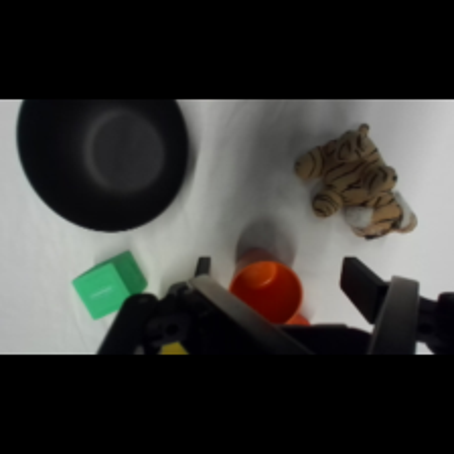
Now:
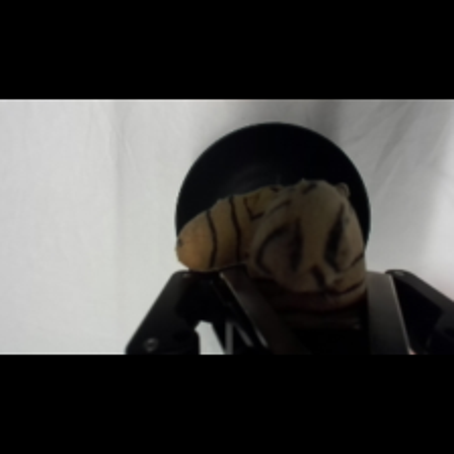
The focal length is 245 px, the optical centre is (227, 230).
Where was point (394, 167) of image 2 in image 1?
[241, 125]
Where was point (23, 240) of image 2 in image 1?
out of view
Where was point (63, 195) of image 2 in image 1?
out of view
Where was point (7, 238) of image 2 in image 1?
out of view
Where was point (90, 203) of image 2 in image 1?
out of view
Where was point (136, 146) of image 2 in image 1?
out of view
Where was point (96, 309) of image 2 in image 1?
out of view
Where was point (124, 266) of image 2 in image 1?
out of view
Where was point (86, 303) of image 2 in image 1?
out of view
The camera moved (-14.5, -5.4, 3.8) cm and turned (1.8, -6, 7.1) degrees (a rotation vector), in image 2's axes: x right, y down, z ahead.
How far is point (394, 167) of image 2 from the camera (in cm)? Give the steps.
In image 1: (241, 125)
Lens distortion: small
Corrected for the turn = (241, 125) rotated by (-1.8, 6, -7.1) degrees = (254, 131)
Disparity in x = 254 - 394 = -140 px
Pixels from centre = 254 - 227 = 27 px
Depth = (focal length × move right - pixels from centre × move ahead) / disparity = (245 × (-14.5) - 27 × 3.8) / (-140) = (-3552.5 - 102.6) / (-140) = -3655.1 / (-140) = 26.1 cm
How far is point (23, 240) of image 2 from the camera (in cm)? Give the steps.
In image 1: out of view, so can't triangulate
Estimated depth ≈ 31.4 cm
